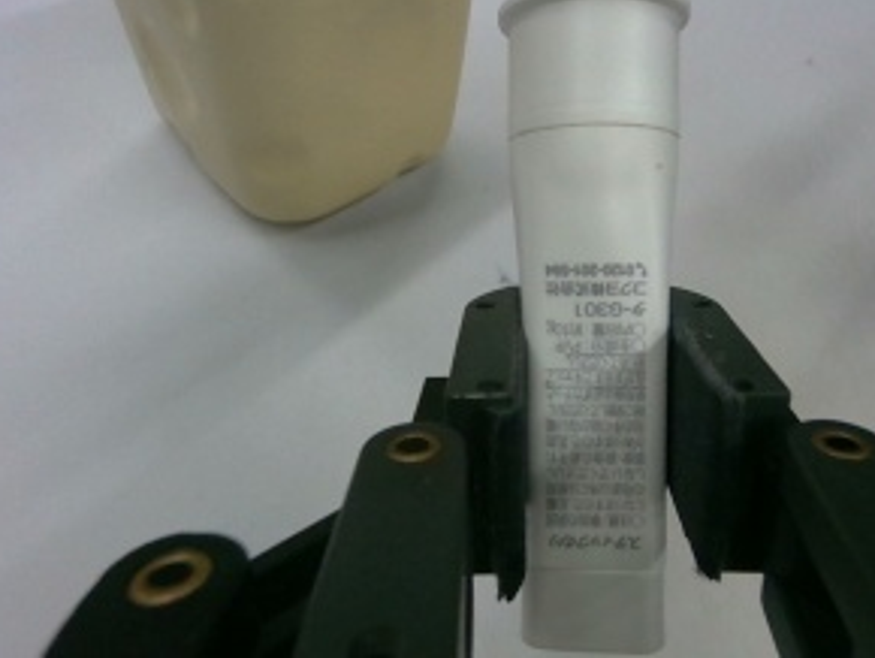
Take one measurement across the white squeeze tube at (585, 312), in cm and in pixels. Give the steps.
True size ~ 1.8 cm
Endpoints: (523, 312), (668, 312)
Size in the image = 668 - 523 = 145 px
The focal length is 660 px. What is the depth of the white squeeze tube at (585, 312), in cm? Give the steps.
Depth = focal length * true size / size in the image = 660 * 1.8 / 145 = 8.2 cm
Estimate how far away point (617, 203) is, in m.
0.078
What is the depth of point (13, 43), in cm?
24.2
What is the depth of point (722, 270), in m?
0.247
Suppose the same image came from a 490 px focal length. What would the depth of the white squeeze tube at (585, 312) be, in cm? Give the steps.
Depth = focal length * true size / size in the image = 490 * 1.8 / 145 = 6.1 cm
